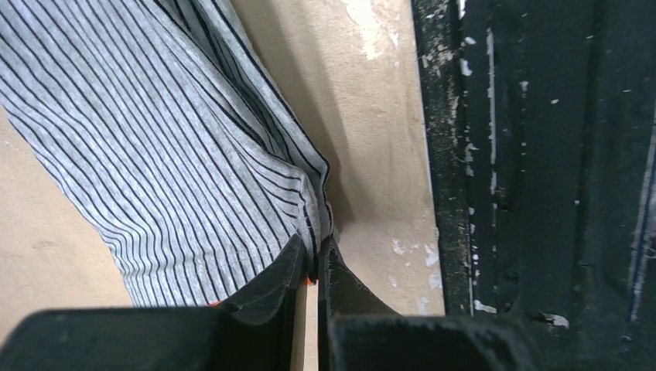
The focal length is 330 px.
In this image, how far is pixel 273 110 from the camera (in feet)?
0.48

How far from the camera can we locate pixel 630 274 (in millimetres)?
132

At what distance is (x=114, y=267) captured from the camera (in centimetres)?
22.2

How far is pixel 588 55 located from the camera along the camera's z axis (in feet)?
0.36

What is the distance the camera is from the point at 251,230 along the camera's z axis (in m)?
0.17

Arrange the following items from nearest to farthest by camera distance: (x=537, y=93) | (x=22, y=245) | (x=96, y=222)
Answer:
1. (x=537, y=93)
2. (x=96, y=222)
3. (x=22, y=245)

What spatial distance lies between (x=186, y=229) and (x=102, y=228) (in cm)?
5.8

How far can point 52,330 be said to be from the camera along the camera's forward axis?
0.03 metres

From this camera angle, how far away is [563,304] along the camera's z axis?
14.7cm

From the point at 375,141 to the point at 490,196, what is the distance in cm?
5.2

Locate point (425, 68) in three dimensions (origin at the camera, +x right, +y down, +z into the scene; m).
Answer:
(0.035, -0.045, 0.126)

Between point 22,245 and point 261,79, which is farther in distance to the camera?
point 22,245

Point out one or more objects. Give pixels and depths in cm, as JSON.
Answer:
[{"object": "underwear", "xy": [169, 169], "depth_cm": 17.1}]

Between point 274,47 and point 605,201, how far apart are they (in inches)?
5.61

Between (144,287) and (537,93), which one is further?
(144,287)

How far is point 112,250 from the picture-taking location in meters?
0.21

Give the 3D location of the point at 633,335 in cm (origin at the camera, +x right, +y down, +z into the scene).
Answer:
(12.9, 6.3, 14.1)

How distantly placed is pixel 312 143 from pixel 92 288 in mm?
209
